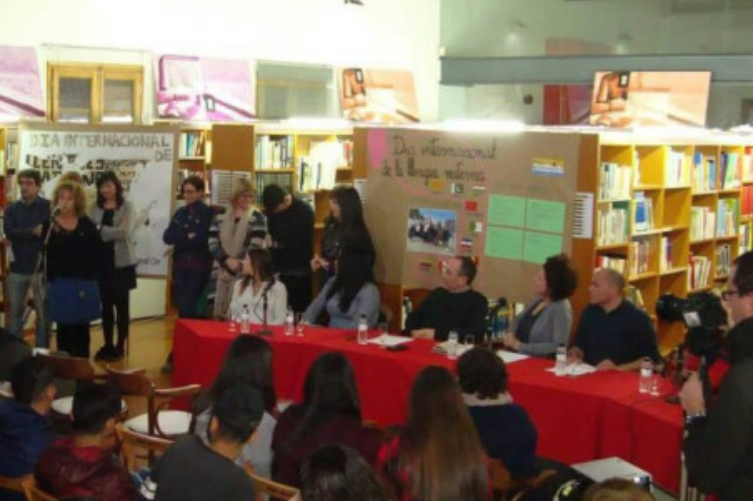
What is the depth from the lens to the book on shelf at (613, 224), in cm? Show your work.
Edges: (613, 202), (613, 244)
Actual span across the line of sight ≈ 32.7 cm
Apparent span = 244 - 202 = 42 px
Focal length ≈ 1300 px
Depth = focal length × actual span / apparent span = 1300 × 32.7 / 42 = 1012.1 cm
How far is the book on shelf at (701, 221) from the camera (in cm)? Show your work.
Edges: (702, 206), (702, 240)
Actual span across the line of sight ≈ 31.2 cm
Apparent span = 240 - 206 = 34 px
Depth = focal length × actual span / apparent span = 1300 × 31.2 / 34 = 1192.9 cm
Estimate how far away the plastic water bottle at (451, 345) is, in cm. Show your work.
Edges: (452, 330), (454, 358)
Actual span across the line of sight ≈ 16.9 cm
Apparent span = √((454 - 452)² + (358 - 330)²) = 28 px
Depth = focal length × actual span / apparent span = 1300 × 16.9 / 28 = 784.6 cm
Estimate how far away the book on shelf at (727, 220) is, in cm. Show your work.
Edges: (728, 198), (726, 236)
Actual span across the line of sight ≈ 35.5 cm
Apparent span = √((728 - 726)² + (236 - 198)²) = 38 px
Depth = focal length × actual span / apparent span = 1300 × 35.5 / 38 = 1214.5 cm
